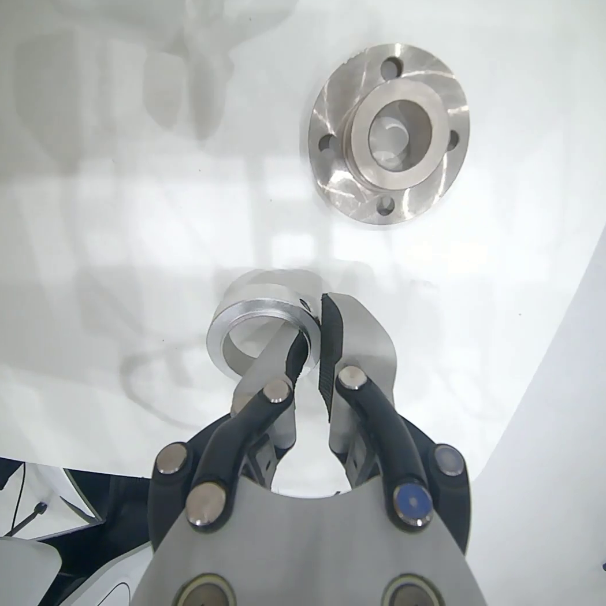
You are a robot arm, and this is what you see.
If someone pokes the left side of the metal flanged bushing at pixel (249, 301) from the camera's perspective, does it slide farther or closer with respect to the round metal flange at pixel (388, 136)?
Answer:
Closer
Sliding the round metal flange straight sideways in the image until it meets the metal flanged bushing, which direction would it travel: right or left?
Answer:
Left
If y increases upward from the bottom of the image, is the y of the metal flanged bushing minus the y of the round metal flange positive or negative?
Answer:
Negative
